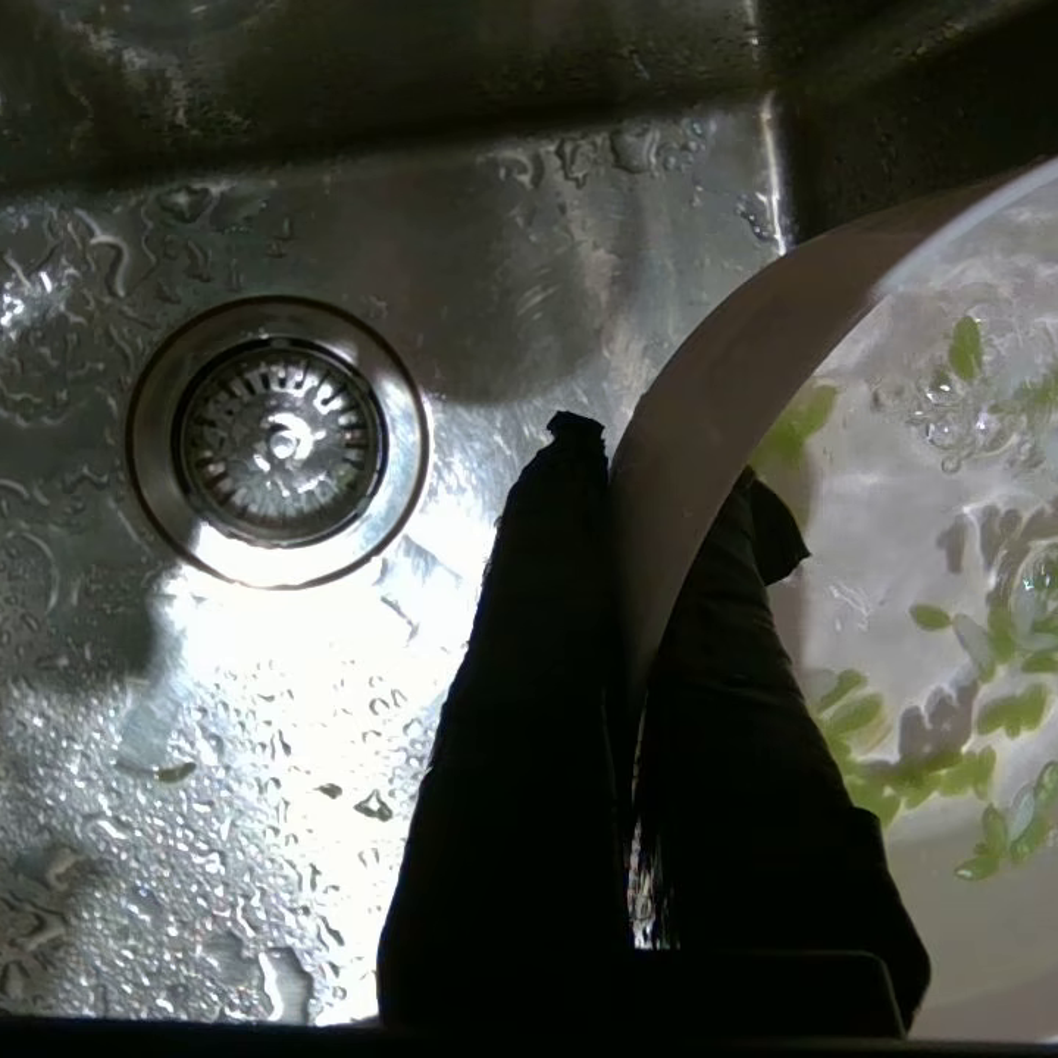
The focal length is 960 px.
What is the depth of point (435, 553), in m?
0.405
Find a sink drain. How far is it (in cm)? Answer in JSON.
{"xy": [278, 423], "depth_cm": 37.9}
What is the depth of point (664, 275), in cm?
40.1
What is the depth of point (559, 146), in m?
0.377
